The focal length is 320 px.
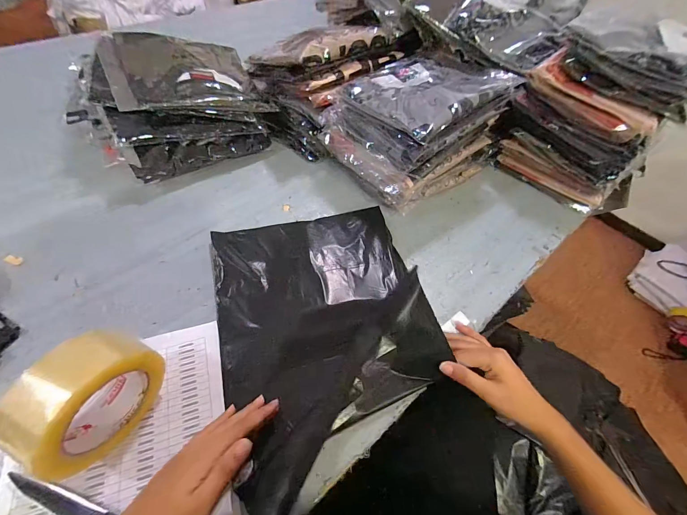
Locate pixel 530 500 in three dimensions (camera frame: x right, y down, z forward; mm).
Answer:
(408, 529, 694)

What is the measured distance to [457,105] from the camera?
0.436 metres

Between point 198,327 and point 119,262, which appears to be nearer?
point 198,327

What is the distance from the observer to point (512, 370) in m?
0.358

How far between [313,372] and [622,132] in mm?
557

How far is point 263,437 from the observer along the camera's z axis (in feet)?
1.087

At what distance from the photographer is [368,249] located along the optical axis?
478 millimetres

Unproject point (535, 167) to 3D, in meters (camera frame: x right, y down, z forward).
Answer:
(0.354, -0.166, 0.587)

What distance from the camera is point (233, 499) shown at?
1.002ft

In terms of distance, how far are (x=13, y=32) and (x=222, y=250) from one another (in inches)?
78.88

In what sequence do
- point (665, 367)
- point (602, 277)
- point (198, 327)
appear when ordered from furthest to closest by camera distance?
point (602, 277) → point (665, 367) → point (198, 327)

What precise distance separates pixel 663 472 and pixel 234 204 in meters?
1.391

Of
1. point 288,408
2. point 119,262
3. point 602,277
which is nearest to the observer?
point 288,408

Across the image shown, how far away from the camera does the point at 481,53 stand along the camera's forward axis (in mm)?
540

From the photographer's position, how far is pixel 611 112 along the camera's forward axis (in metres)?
0.467

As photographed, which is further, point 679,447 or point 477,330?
point 679,447

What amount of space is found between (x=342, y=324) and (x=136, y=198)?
411mm

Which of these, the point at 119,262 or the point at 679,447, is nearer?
the point at 119,262

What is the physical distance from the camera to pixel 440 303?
0.454 meters

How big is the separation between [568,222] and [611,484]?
1.429 feet

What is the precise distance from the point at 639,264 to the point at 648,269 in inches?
2.28

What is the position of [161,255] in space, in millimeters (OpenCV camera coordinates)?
(-272, -2, 475)

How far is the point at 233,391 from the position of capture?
0.365 m
